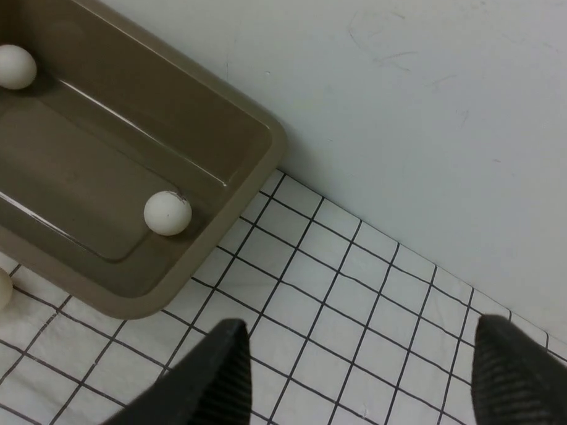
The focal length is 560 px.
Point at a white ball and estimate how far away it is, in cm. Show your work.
Pixel: (10, 61)
Opposite edges: (11, 45), (11, 89)
Size in pixels = 89 - 45 = 44 px
Real size ≈ 3.9 cm
Depth = focal length × real size / size in pixels = 560 × 3.9 / 44 = 49.6 cm
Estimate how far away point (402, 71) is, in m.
0.451
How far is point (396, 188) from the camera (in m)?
0.548
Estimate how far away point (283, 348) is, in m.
0.496
